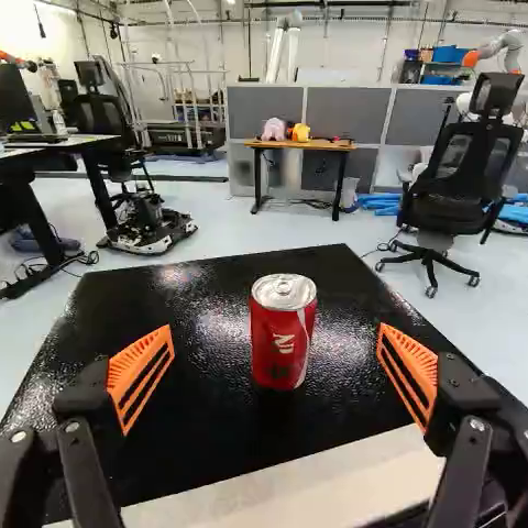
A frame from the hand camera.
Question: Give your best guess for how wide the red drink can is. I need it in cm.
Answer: 5.4 centimetres.

